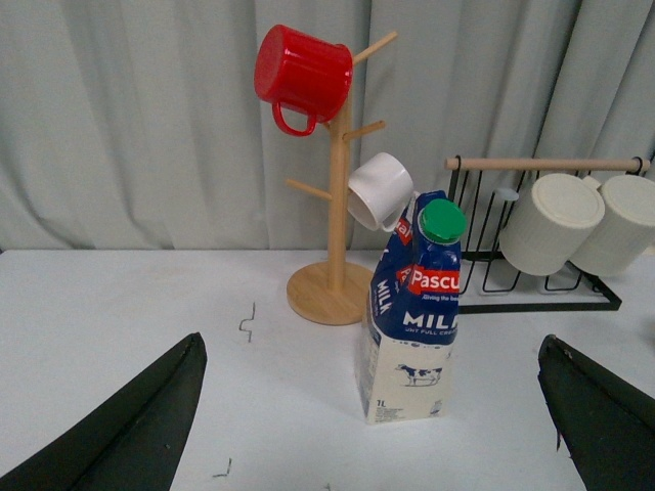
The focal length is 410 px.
<question>Point to the milk, then give the depth in cm.</question>
<answer>column 415, row 313, 29.2 cm</answer>
<question>distance camera pixel column 335, row 399
Answer in cm.</question>
<answer>39.5 cm</answer>
